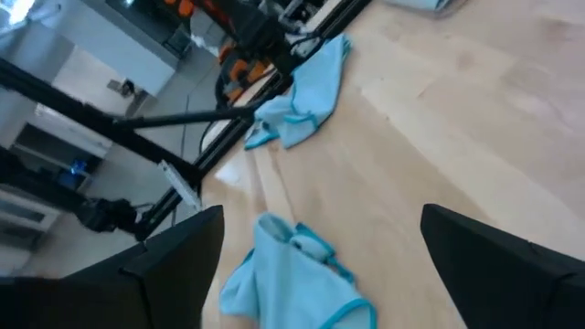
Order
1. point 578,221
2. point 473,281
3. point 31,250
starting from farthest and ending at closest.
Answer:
1. point 31,250
2. point 578,221
3. point 473,281

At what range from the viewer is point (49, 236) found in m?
5.349

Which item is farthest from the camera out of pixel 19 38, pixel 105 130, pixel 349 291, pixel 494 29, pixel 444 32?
pixel 19 38

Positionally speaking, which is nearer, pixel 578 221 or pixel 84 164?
pixel 578 221

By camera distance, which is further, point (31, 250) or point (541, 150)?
point (31, 250)

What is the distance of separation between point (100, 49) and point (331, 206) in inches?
248.10

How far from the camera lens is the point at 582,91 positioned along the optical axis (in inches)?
10.11

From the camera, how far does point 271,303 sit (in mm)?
330

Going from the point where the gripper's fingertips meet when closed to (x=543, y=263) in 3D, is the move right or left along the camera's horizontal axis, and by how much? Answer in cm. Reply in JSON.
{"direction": "right", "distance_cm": 4.3}

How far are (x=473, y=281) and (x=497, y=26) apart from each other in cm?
39.0

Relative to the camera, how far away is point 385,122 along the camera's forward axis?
1.330 ft

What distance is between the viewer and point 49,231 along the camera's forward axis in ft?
17.740

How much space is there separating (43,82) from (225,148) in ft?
1.226

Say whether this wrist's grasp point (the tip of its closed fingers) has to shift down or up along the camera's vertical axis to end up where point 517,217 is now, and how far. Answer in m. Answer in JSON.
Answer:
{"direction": "down", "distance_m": 0.024}

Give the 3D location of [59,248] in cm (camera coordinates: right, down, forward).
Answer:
(-405.4, 141.3, 507.4)

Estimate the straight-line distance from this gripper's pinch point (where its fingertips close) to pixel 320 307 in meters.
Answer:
0.241

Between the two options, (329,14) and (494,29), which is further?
(329,14)

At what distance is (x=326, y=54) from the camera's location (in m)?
0.566

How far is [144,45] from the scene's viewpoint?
18.071ft

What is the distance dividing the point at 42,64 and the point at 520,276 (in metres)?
6.605

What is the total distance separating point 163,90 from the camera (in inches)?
232.78

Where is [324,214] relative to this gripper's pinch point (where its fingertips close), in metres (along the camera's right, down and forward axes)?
(0.033, 0.046, 0.292)

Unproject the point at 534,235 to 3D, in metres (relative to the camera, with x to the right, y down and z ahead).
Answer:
(0.192, 0.054, 0.232)

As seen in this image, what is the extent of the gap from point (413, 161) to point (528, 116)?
114 millimetres

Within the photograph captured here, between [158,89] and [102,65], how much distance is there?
0.989 metres

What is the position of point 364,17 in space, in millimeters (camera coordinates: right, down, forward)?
(142, -297, 584)

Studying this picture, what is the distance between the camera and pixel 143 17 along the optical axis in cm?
543.9
